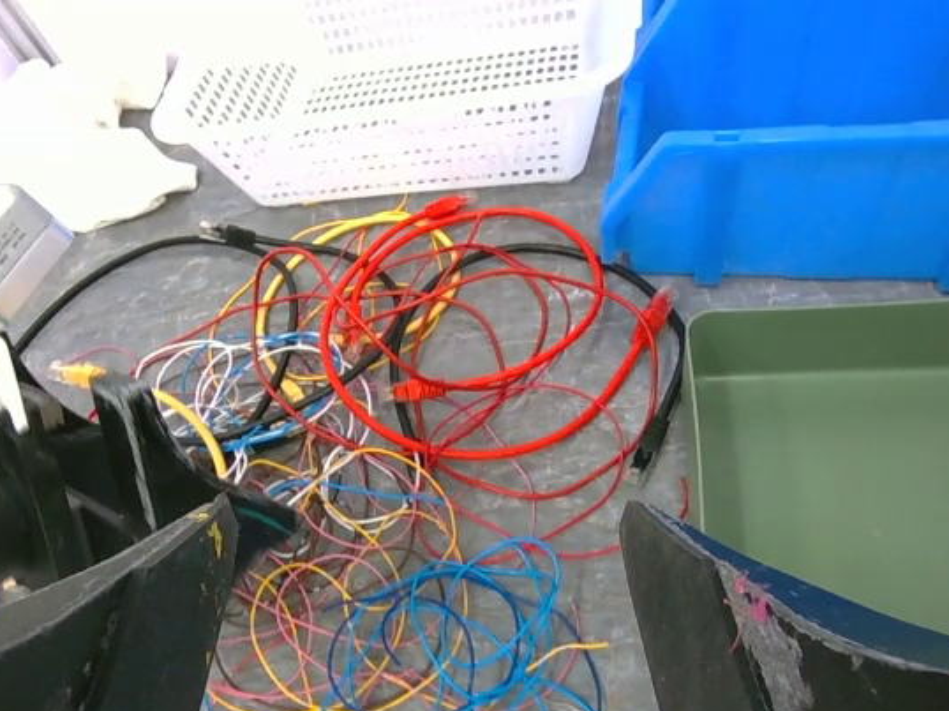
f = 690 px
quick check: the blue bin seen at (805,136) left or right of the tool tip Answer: right
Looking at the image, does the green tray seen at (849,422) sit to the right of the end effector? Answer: Yes
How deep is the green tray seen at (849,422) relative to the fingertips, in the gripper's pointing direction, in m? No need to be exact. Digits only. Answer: 0.16
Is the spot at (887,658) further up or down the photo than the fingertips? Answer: Down
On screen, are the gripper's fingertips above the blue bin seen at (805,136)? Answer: No
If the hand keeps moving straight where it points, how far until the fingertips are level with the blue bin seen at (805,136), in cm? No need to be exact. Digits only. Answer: 24
